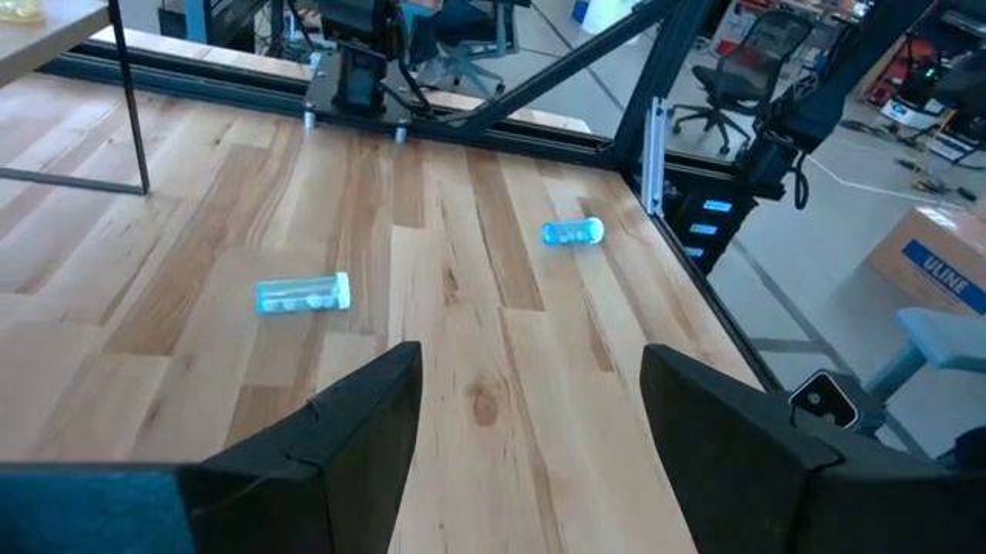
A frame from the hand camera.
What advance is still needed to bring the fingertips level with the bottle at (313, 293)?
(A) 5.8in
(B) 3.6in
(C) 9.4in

C

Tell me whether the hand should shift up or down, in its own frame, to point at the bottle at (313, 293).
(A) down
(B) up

A

